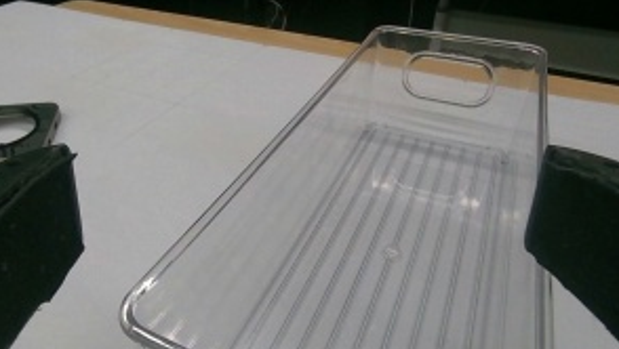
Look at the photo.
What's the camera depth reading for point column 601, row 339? 209 mm
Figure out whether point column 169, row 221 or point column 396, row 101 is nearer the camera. point column 169, row 221
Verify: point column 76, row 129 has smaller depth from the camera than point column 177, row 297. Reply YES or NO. NO
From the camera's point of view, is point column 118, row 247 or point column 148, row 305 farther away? point column 118, row 247
